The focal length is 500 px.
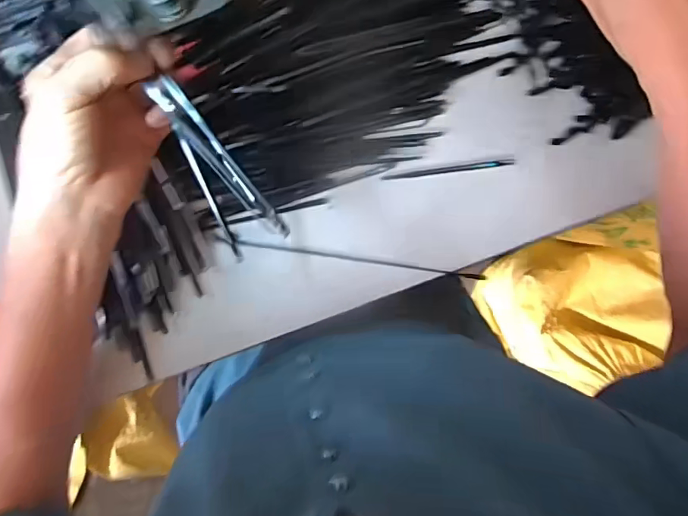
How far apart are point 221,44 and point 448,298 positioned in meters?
0.294

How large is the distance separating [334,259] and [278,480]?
0.158 m

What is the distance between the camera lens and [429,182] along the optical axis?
1.191 feet

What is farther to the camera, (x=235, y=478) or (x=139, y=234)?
(x=139, y=234)

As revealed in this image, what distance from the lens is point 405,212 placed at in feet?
1.195

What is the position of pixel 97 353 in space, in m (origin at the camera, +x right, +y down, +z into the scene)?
(-0.168, 0.066, 0.343)

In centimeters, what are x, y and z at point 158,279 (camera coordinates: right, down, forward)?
(-12.9, 1.5, 35.0)

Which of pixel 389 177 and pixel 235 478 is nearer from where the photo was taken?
pixel 235 478

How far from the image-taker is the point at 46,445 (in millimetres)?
297

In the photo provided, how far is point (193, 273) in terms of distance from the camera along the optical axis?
1.160 feet

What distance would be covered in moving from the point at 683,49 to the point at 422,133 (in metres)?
0.164

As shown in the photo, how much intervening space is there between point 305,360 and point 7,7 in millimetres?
302

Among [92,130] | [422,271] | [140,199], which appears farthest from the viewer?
[422,271]

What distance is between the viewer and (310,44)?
347 millimetres

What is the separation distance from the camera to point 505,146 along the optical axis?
1.190ft

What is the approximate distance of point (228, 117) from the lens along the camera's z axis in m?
0.341

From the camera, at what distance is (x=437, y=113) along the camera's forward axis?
0.362 meters

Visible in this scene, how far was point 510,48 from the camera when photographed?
357 mm

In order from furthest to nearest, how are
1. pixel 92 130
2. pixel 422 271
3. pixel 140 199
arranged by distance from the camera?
pixel 422 271 → pixel 140 199 → pixel 92 130

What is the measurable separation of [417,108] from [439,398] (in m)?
0.207

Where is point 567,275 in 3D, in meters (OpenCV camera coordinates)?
(0.377, 0.030, 0.836)

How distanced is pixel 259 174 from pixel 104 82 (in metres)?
0.117

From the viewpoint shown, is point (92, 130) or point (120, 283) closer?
point (92, 130)
